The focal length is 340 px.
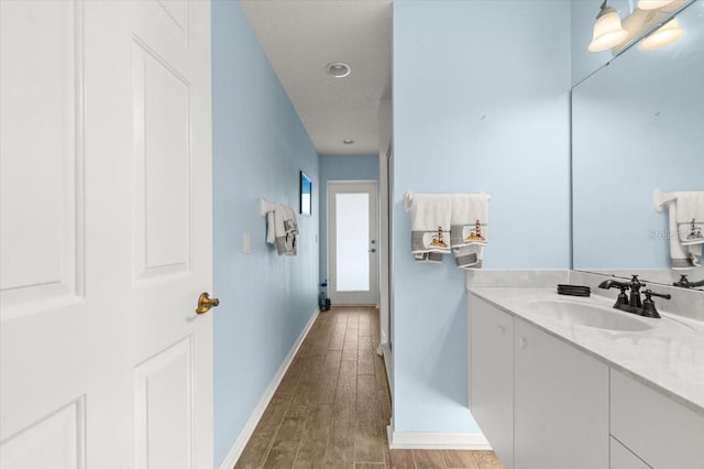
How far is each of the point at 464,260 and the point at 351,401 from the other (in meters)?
1.28

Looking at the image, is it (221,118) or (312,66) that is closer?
(221,118)

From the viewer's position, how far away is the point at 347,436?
74.4 inches

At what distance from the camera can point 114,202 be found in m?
0.67

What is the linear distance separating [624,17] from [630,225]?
36.5 inches

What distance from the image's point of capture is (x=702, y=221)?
1.16 meters

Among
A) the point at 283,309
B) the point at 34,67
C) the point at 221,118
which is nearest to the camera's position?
the point at 34,67

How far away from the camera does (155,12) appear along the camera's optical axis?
815mm

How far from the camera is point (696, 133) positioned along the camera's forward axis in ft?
3.79

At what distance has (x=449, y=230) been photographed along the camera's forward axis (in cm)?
173

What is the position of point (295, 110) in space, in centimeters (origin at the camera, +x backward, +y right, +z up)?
(-334, -56, 123)

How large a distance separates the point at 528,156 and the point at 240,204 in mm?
1585

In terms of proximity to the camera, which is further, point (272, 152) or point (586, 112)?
point (272, 152)

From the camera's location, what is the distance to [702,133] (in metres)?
1.13

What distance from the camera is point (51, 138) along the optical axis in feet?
1.78

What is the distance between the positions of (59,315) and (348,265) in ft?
16.2

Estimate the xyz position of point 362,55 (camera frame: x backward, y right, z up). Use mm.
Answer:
(-2371, 74, 1264)

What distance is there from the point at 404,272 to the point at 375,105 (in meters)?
2.04

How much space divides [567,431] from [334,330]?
321cm

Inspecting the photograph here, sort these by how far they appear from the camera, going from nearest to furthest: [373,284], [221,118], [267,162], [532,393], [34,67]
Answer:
[34,67]
[532,393]
[221,118]
[267,162]
[373,284]

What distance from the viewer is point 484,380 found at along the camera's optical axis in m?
1.56

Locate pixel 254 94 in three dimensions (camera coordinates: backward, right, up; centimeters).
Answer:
(-208, -60, 87)

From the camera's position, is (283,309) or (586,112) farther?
(283,309)
